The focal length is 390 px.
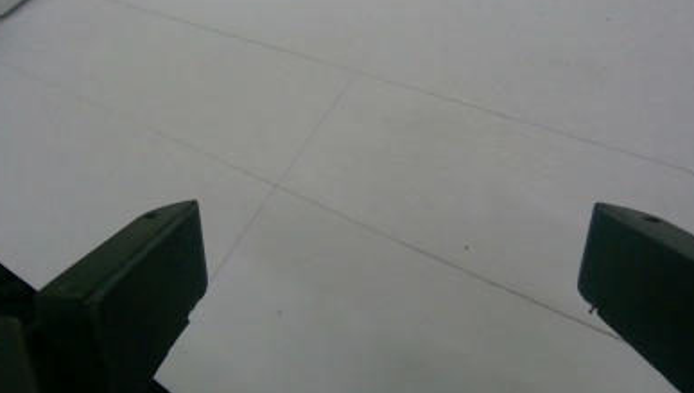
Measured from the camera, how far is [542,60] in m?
0.233

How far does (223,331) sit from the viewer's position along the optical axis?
187 millimetres

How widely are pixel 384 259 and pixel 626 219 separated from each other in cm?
12.0

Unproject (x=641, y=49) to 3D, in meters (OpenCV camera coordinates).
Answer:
(0.174, -0.087, 0.225)

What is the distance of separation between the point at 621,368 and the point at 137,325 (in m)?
0.176

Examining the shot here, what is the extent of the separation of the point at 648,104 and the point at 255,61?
24.0 cm

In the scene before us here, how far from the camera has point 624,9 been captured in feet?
0.793

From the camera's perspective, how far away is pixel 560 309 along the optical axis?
0.548 ft

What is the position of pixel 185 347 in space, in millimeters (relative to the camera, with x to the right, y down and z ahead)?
(-76, 71, 185)

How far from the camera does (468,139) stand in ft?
0.705

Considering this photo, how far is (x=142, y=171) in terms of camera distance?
240 mm

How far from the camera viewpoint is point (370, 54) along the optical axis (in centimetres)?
25.7

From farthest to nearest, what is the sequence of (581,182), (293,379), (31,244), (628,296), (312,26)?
1. (312,26)
2. (31,244)
3. (581,182)
4. (293,379)
5. (628,296)

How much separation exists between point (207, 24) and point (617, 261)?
30.9 centimetres

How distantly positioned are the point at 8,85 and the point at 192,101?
162 millimetres

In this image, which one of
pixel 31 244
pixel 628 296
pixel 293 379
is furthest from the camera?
pixel 31 244

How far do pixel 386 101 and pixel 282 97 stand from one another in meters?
0.067

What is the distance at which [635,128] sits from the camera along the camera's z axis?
202 millimetres

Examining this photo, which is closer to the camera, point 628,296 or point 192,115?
point 628,296

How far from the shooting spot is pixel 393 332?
0.174m

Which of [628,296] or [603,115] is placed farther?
[603,115]

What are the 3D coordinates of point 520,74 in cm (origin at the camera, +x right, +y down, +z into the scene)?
(10.4, -7.3, 23.0)
